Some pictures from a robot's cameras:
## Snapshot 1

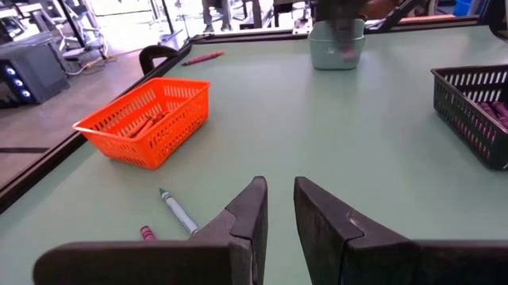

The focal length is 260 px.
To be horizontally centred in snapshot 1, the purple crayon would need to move right.
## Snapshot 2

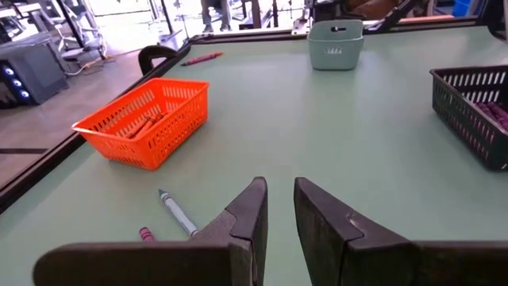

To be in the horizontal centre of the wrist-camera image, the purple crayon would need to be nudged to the right.
